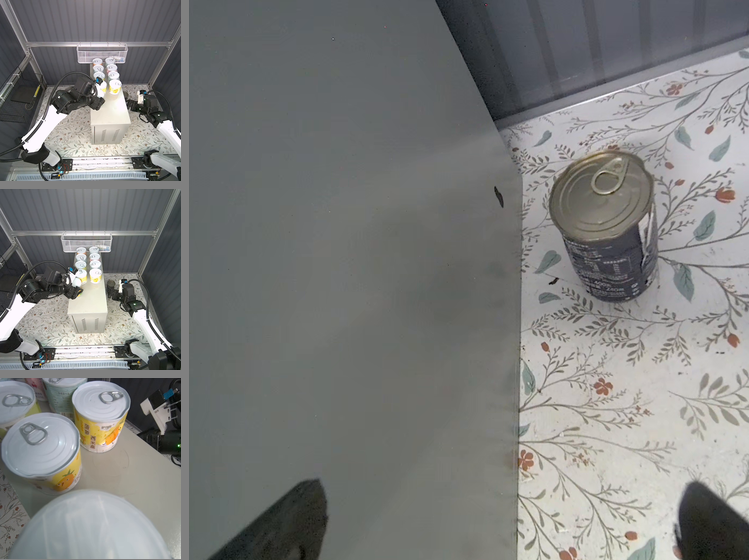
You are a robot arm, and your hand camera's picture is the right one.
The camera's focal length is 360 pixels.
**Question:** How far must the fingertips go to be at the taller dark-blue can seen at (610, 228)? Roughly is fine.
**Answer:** 198 millimeters

